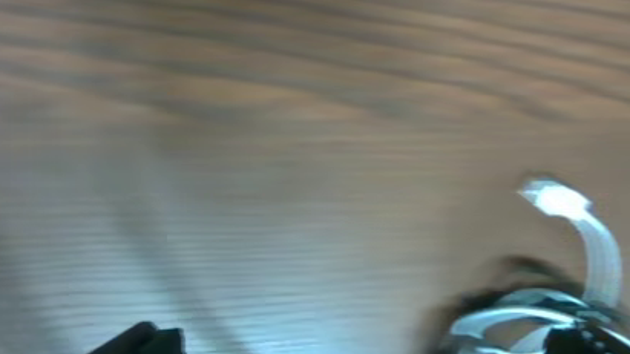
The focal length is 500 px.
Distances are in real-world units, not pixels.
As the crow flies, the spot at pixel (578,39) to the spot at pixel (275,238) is 20 cm.
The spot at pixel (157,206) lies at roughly 23 cm from the camera.
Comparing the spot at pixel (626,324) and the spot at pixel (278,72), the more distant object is the spot at pixel (626,324).
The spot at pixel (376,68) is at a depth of 25 cm.
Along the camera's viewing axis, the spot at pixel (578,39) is 27 cm out.
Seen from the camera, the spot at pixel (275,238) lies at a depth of 24 cm.
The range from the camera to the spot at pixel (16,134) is 22 cm.
